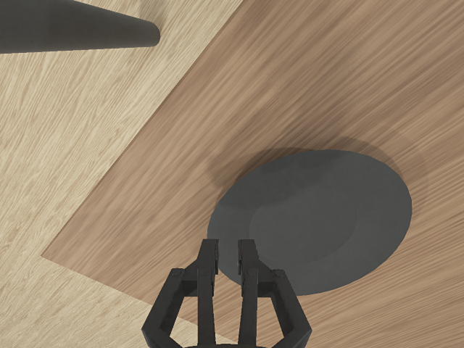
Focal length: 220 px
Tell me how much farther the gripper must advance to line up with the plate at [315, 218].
56 millimetres

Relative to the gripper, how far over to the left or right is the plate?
Right 82 millimetres

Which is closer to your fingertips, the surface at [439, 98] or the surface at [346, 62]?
The surface at [346, 62]

